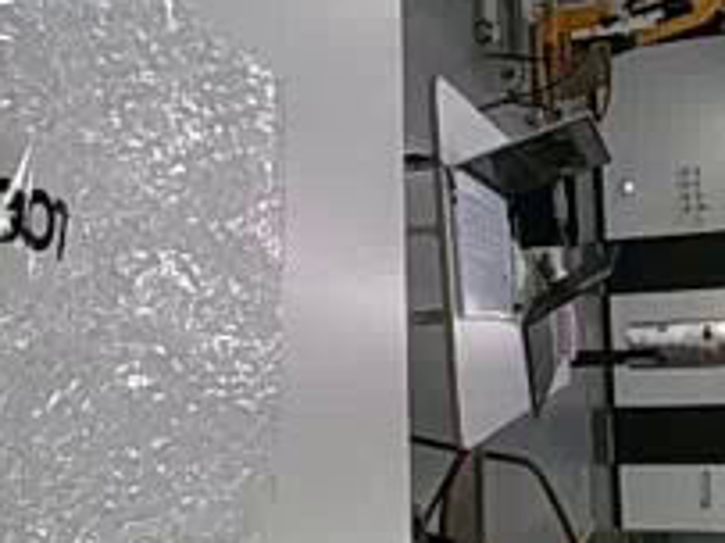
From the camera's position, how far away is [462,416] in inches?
46.62

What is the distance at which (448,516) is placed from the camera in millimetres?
1979

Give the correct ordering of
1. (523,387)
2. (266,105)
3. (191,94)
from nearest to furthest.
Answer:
(191,94) → (266,105) → (523,387)

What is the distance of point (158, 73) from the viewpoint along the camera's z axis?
34.3 cm

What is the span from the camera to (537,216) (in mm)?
1666

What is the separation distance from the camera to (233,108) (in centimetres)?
39.6

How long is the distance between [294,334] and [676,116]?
7.77 metres

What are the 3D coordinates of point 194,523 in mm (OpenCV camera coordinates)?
(-72, 110, 347)

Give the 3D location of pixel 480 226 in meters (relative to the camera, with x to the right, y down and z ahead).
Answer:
(0.208, -0.078, 1.343)

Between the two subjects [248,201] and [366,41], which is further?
[366,41]

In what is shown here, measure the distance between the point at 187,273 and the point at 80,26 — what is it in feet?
0.35

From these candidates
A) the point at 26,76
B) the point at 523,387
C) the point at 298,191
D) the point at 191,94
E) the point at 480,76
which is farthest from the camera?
the point at 480,76

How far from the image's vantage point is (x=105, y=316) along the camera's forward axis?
0.30 m

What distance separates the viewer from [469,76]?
4.32 m

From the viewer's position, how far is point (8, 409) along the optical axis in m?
0.26

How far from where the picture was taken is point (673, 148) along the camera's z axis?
7.42 meters

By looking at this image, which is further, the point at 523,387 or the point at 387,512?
the point at 523,387

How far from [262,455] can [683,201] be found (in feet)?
25.44

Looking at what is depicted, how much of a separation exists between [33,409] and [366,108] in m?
0.41

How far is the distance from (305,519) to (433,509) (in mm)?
1748

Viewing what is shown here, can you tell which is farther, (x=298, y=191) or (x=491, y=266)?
(x=491, y=266)

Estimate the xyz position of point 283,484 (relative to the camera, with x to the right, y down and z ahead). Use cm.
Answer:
(-4.5, 12.5, 46.4)

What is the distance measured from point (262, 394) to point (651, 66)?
7973mm
